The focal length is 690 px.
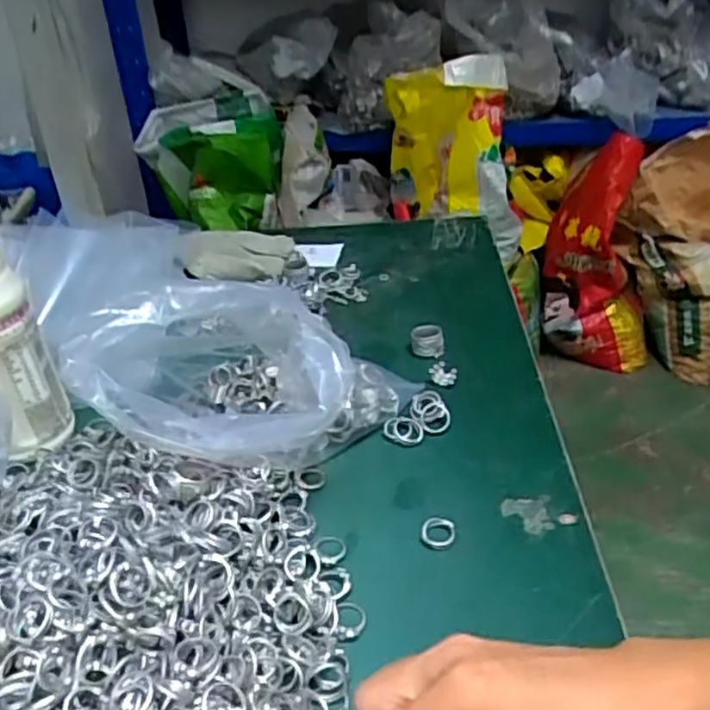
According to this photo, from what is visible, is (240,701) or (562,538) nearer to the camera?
(240,701)

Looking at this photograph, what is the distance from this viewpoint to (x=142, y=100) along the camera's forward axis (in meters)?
1.74

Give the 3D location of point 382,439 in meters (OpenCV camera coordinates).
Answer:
(0.020, 0.063, 0.515)

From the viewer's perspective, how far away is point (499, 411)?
0.54 m

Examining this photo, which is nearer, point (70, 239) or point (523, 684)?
point (523, 684)

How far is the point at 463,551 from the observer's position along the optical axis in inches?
16.75

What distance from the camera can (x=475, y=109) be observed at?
1.52 m

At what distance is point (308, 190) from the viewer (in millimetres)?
1587

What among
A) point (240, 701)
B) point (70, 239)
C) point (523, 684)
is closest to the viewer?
point (523, 684)

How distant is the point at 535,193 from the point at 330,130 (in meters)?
0.56

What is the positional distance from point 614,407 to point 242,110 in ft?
3.87

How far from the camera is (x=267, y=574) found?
0.40m

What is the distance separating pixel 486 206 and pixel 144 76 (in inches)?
34.37

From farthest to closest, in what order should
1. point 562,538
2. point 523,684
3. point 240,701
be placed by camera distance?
point 562,538, point 240,701, point 523,684

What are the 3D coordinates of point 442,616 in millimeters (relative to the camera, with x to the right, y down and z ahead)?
(50, 148, 392)

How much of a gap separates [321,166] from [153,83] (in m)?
0.47

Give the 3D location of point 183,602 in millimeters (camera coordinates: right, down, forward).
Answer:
(-88, 127, 355)

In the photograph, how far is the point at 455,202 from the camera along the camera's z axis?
1.66m

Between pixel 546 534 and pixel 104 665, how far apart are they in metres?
0.26

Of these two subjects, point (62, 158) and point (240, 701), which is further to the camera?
point (62, 158)

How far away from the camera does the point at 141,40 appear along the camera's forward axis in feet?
5.18

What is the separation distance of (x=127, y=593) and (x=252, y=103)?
157.6cm

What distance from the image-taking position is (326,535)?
1.444 ft
